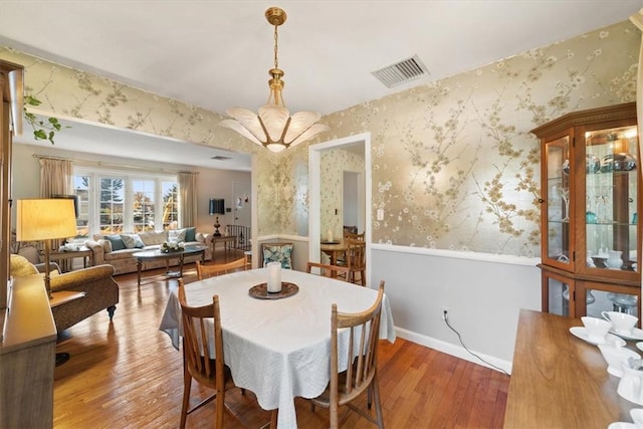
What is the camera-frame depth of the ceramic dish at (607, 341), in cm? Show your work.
Opposite edges: (568, 330), (626, 344)
Actual span parallel to the image plane ≈ 24.2 cm
Span in the image = √((626 − 568)² + (344 − 330)²) = 60 px
Focal length ≈ 270 px
Distance = focal length × actual span / span in the image = 270 × 24.2 / 60 = 108.9 cm
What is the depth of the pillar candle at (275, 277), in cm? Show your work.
Opposite edges: (274, 261), (274, 293)
Actual span parallel to the image plane ≈ 20.8 cm
Span in the image = 293 − 261 = 32 px
Distance = focal length × actual span / span in the image = 270 × 20.8 / 32 = 175.5 cm
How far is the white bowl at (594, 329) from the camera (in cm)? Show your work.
Opposite edges: (583, 324), (611, 324)
Actual span parallel to the image plane ≈ 11.5 cm
Span in the image = 611 − 583 = 28 px
Distance = focal length × actual span / span in the image = 270 × 11.5 / 28 = 110.9 cm
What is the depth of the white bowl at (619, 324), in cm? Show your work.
Opposite edges: (601, 314), (637, 322)
Actual span parallel to the image plane ≈ 15.3 cm
Span in the image = √((637 − 601)² + (322 − 314)²) = 37 px
Distance = focal length × actual span / span in the image = 270 × 15.3 / 37 = 111.6 cm
